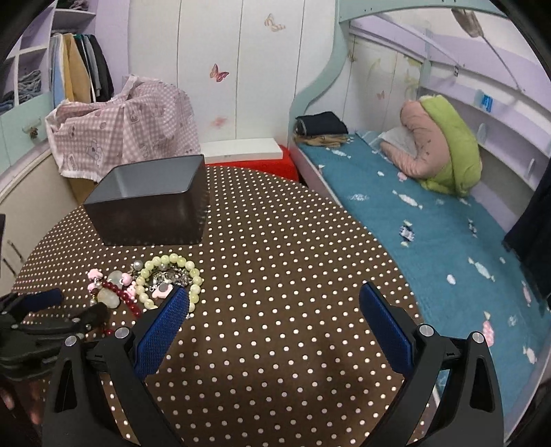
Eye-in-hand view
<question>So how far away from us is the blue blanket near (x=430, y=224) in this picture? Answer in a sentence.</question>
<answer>The blue blanket near (x=430, y=224) appears at a camera distance of 74.5 cm.</answer>
